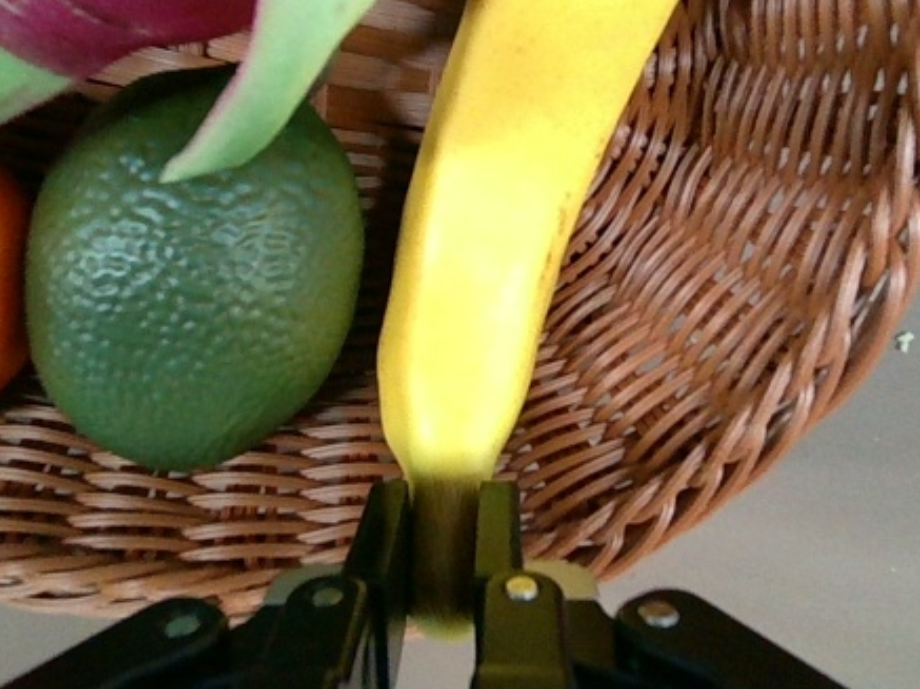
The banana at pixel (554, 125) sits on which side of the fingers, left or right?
right
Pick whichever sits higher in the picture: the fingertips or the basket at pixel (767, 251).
the basket at pixel (767, 251)
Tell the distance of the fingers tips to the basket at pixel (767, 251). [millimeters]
around 86 millimeters
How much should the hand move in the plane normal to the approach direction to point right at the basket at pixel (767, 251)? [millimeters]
right by 66 millimeters, up by 55 millimeters
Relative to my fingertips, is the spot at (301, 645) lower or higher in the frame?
lower
